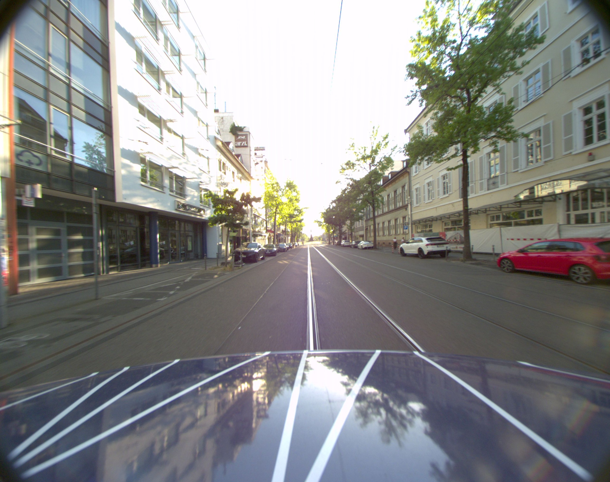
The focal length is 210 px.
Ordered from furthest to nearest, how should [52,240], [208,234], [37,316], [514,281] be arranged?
[208,234] → [52,240] → [514,281] → [37,316]

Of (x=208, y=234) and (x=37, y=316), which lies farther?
(x=208, y=234)

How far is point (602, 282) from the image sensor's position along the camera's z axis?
20.7 feet

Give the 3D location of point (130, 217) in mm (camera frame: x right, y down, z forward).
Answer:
(-10203, -1477, 12423)

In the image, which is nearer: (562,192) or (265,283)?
(265,283)

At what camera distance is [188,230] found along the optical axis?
2094 centimetres

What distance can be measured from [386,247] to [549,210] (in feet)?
82.1

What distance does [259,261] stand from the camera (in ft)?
64.9

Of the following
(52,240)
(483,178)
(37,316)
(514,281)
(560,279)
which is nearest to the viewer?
(37,316)

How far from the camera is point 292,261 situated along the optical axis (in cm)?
1781

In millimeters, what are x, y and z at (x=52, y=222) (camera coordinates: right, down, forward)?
(-10510, -848, 8866)

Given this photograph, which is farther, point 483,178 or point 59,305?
point 483,178

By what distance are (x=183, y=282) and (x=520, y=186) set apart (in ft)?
68.2

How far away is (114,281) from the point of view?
32.3 ft

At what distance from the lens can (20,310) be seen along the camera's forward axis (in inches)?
231

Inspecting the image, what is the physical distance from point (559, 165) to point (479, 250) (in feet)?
22.3

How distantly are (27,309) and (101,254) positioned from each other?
5654 millimetres

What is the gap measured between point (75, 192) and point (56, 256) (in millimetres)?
2846

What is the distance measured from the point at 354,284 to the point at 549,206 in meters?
13.5

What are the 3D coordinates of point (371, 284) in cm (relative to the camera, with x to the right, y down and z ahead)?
(240, 152, 786)

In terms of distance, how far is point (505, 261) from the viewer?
9389mm

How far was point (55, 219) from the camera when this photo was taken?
896 cm

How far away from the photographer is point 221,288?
8.46 metres
